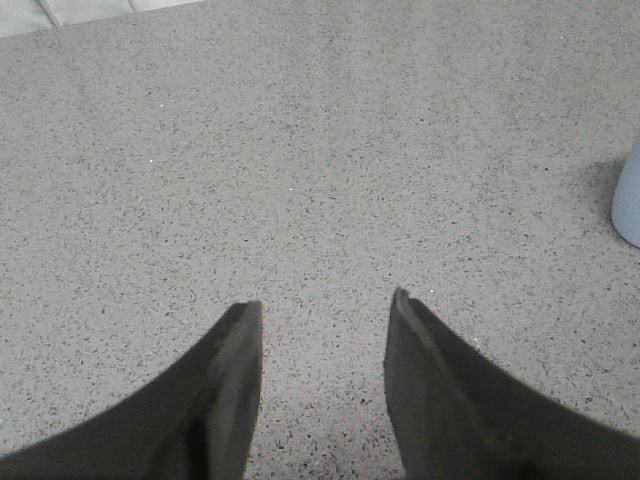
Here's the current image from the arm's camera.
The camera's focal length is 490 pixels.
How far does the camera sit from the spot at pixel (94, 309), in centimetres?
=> 36.4
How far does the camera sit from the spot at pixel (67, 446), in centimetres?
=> 6.2
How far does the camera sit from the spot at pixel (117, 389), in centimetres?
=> 32.8
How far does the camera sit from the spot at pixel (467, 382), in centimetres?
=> 7.8
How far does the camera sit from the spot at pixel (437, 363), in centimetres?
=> 8.5
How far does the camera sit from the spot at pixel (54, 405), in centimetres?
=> 32.4
